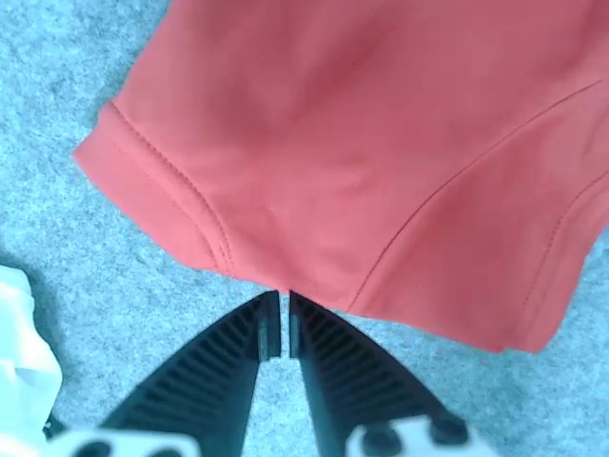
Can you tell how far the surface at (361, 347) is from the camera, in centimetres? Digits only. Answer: 10.3
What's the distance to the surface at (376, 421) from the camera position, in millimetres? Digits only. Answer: 81
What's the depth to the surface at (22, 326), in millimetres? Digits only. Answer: 185
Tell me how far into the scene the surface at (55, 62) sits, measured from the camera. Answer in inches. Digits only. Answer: 6.5
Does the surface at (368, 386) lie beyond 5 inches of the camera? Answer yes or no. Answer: no
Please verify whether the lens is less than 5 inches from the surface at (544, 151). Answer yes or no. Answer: no
